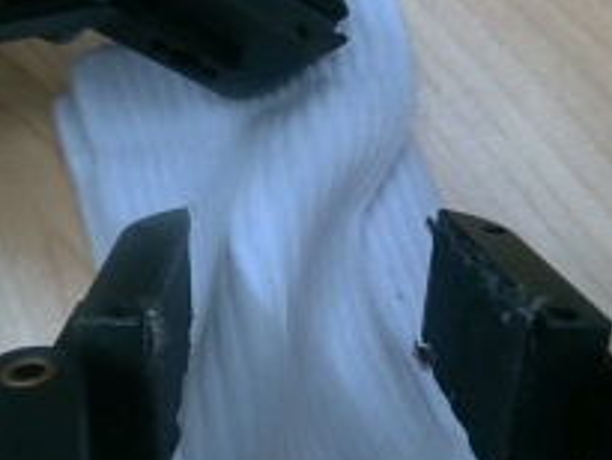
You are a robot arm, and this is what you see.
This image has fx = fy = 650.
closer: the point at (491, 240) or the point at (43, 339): The point at (491, 240).
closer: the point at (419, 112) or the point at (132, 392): The point at (132, 392).
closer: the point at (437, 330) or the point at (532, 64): The point at (437, 330).
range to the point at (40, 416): 5.9 cm.
